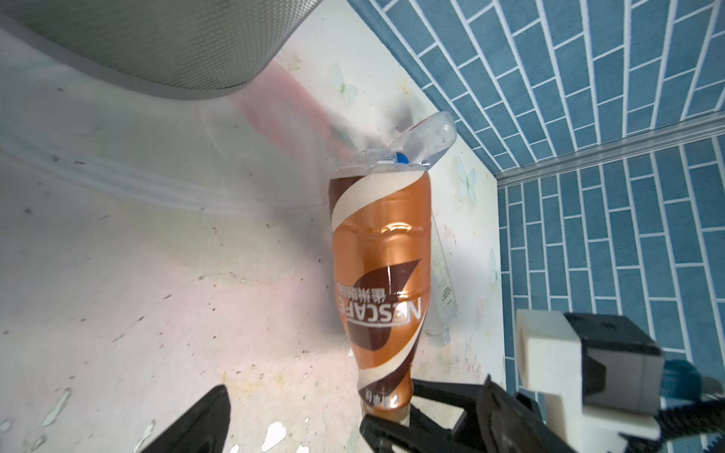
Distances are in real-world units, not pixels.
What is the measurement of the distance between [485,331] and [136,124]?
0.637 m

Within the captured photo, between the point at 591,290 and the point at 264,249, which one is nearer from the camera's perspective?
the point at 264,249

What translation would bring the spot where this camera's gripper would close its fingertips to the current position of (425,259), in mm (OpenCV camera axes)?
(41, -44, 47)

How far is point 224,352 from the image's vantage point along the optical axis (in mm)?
190

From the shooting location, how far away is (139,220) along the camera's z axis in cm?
16.3

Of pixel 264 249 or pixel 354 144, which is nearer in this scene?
pixel 264 249

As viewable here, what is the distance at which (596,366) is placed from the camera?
0.105m

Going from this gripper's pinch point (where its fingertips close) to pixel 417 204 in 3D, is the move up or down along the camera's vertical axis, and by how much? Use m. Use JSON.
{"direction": "up", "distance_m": 0.072}

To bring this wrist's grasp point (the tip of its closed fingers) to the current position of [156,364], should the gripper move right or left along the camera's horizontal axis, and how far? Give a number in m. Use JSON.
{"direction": "left", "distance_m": 0.125}

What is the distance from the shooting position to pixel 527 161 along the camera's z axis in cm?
70.7

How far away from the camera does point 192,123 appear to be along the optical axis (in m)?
0.189

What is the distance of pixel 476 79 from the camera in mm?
465

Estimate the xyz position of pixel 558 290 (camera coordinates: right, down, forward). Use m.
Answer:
(0.523, 0.101, 0.646)

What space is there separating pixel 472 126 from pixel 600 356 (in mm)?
595

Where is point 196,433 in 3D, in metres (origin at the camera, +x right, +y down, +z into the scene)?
(-0.046, 0.051, 0.075)

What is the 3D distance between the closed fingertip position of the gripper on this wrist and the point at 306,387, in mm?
162

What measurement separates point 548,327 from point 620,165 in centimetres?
76.2

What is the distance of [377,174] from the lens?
13.0 cm

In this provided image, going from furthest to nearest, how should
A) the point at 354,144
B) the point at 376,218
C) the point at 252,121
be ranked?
the point at 354,144 → the point at 252,121 → the point at 376,218

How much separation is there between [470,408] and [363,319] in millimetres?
101

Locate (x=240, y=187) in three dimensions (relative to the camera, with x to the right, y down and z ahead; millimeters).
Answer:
(-93, -46, 209)

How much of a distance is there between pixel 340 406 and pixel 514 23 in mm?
534

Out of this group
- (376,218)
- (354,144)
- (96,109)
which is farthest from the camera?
(354,144)

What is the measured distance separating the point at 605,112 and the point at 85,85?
30.90 inches

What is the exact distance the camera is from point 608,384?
10.4 cm

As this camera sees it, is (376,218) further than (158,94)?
No

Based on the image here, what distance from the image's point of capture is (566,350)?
108 millimetres
